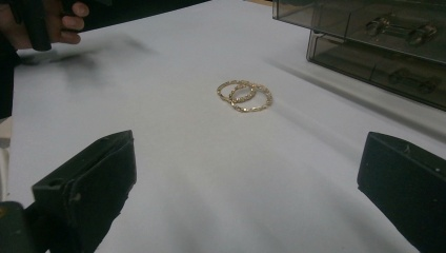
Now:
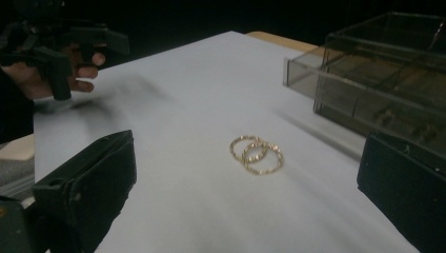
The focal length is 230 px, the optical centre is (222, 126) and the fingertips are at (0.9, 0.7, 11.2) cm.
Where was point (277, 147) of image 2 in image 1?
[266, 88]
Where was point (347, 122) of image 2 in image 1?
[342, 67]
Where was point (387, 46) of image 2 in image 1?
out of view
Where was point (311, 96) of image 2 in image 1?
[306, 26]
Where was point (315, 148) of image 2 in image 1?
[306, 89]
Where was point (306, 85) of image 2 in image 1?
[299, 18]
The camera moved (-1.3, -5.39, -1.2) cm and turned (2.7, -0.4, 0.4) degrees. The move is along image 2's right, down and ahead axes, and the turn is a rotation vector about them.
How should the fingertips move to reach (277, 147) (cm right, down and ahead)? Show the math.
In image 1: (266, 88)
Lens distortion: small
Without the rotation = (266, 88) rotated by (-2.7, 0.4, -0.4) degrees = (267, 99)
Disparity in y = 99 - 147 = -48 px
Pixels from centre = 99 - 126 = -27 px
Depth = (focal length · move down - pixels from centre · move ahead) / disparity = (230 · (-5.39) - (-27) · (-1.2)) / (-48) = (-1239.7 - 32.4) / (-48) = -1272.1 / (-48) = 26.5 cm
Right of the camera = (x - centre x) · depth / focal length = (277 - 222) · 26.5 / 230 = 6.3 cm
Down from the camera = (y - centre y) · depth / focal length = (147 - 126) · 26.5 / 230 = 2.4 cm
From the fingertips = (right, down, depth) - fingertips = (6.3, 2.4, 26.5) - (0.9, 0.7, 11.2) = (5.4, 1.7, 15.3) cm
Between the fingers? no
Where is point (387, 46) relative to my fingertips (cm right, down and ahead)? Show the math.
In image 1: out of view, so can't triangulate
Depth by eye ≈ 20.9 cm
Right of the camera ≈ 15.2 cm
Down from the camera ≈ -7.3 cm
From the fingertips = (right, down, depth) - fingertips = (15.2, -7.3, 20.9) - (0.9, 0.7, 11.2) = (14.3, -8.0, 9.7) cm
Between the fingers? no
